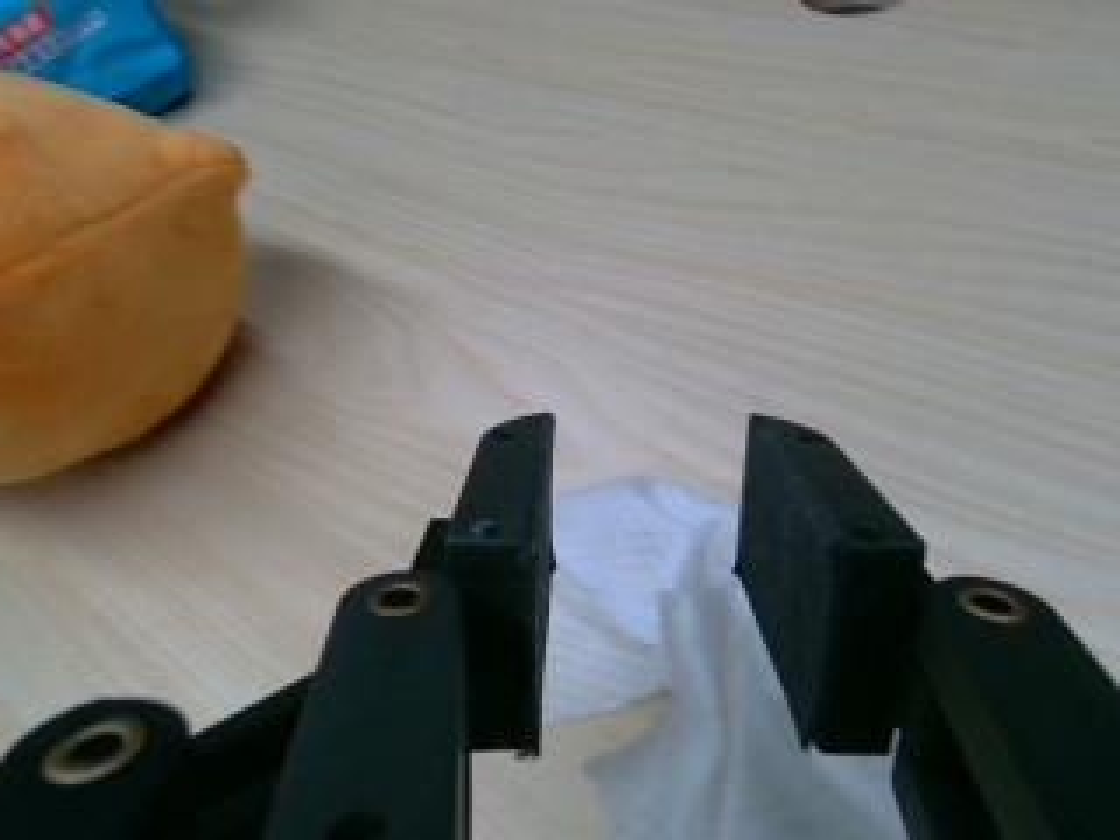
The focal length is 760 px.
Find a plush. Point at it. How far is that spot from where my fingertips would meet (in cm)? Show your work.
Where the fingertips would meet: pixel (633, 464), depth ≈ 11.2 cm
Plush: pixel (40, 236), depth ≈ 17.6 cm
Ahead = object depth - fingertip depth = 17.6 - 11.2 = 6.4 cm
Right of the fingertips ≈ -13.3 cm
Down from the fingertips ≈ -4.9 cm
Distance = √(ahead² + right² + down²) = √(6.4² + (-13.3)² + (-4.9)²) = 15.6 cm
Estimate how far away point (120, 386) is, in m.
0.203
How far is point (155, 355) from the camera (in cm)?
20.9
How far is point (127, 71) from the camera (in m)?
0.361
